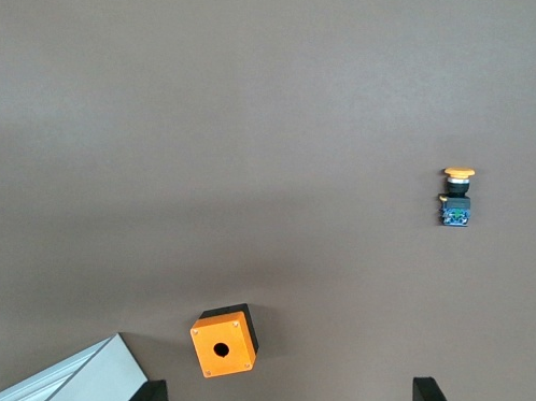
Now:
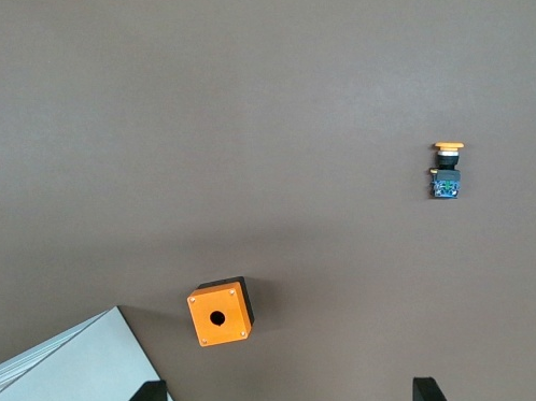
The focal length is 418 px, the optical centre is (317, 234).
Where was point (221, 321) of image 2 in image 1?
[225, 353]
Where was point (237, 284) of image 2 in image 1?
[241, 314]
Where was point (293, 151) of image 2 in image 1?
[297, 177]
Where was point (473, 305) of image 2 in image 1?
[482, 332]
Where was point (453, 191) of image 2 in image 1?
[463, 220]
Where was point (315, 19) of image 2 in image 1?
[320, 41]
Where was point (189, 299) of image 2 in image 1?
[192, 331]
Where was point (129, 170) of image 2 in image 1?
[128, 197]
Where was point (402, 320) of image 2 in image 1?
[409, 347]
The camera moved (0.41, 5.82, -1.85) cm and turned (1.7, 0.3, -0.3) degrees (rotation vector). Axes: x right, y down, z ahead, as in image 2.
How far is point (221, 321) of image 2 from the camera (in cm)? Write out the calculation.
In image 1: (225, 353)
Lens distortion: small
With the camera's turn undone = (225, 353) rotated by (-1.7, -0.3, 0.3) degrees = (221, 366)
Parallax in y = 366 − 321 = 45 px
Pixels from centre = 366 − 234 = 132 px
Depth = (focal length × move down − pixels from centre × move ahead) ÷ parallax = (418 × 5.82 − 132 × (-1.85)) ÷ 45 = (2432.76 − (-244.2)) ÷ 45 = 2676.96 ÷ 45 = 59.5 cm
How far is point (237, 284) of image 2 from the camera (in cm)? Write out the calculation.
In image 1: (241, 314)
Lens distortion: small
With the camera's turn undone = (241, 314) rotated by (-1.7, -0.3, 0.3) degrees = (238, 327)
Parallax in y = 327 − 284 = 43 px
Pixels from centre = 327 − 234 = 93 px
Depth = (focal length × move down − pixels from centre × move ahead) ÷ parallax = (418 × 5.82 − 93 × (-1.85)) ÷ 43 = (2432.76 − (-172.05)) ÷ 43 = 2604.81 ÷ 43 = 60.6 cm
